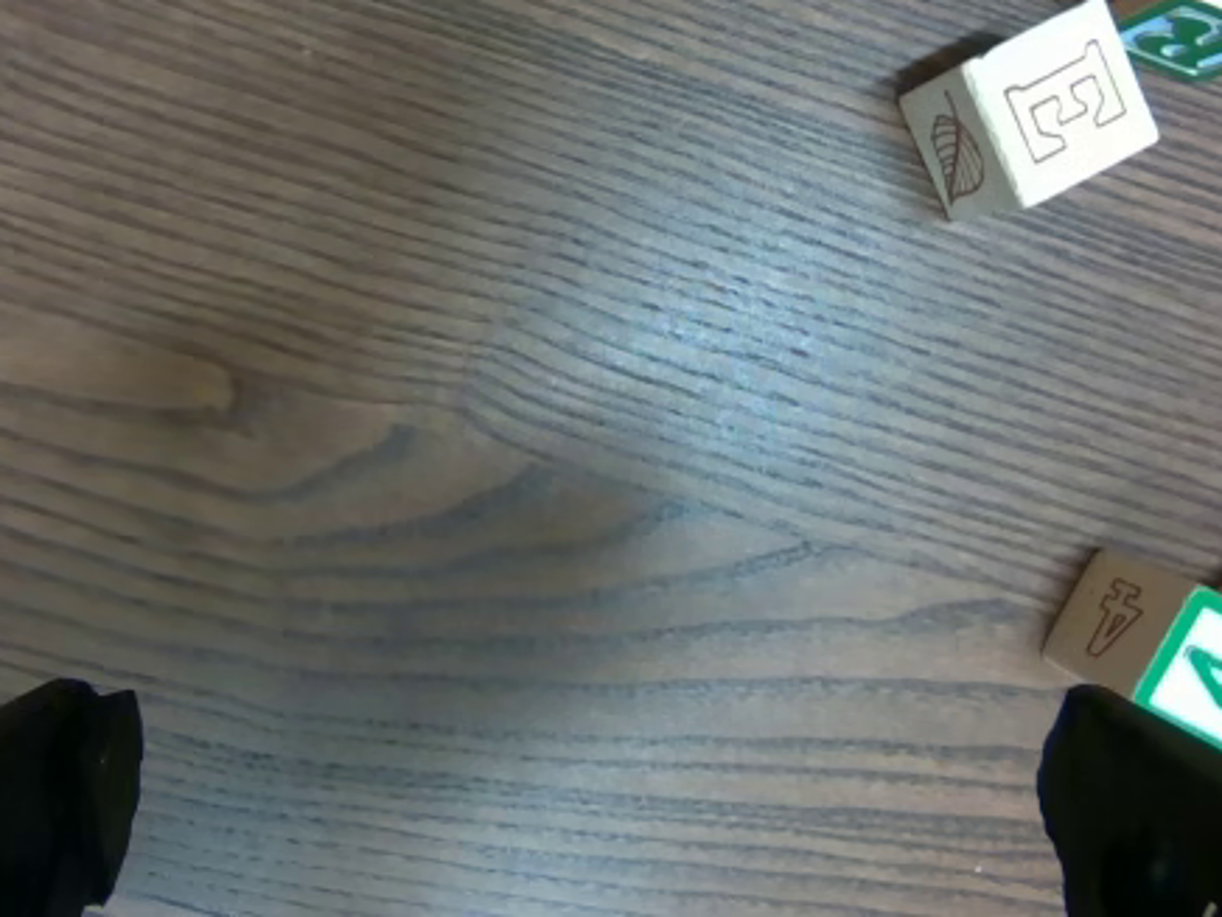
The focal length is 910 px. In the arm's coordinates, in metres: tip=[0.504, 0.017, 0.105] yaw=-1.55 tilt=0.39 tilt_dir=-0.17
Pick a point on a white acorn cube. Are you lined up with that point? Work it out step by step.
White acorn cube: at (1030, 119)
Where the gripper would land: (514, 531)
Offset right in the image ≈ 0.097 m
Offset up in the image ≈ 0.085 m
Image right, in the arm's axes = (cos(yaw), sin(yaw)) = (cos(-1.55), sin(-1.55)) = (0.021, -1.000)
Image up, in the arm's axes = (-sin(yaw), cos(yaw)) = (1.000, 0.021)
Move = offset right × image right + offset up × image up = 0.097 × (0.021, -1.000) + 0.085 × (1.000, 0.021) = (0.087, -0.095) m
Target = tip + move = (0.504, 0.017) + (0.087, -0.095) = (0.591, -0.078) m
Distance to move = √(0.087² + (-0.095)²) = 0.129 m
Lined up (within 0.02 m)? 0.129 ≥ 0.02, so no
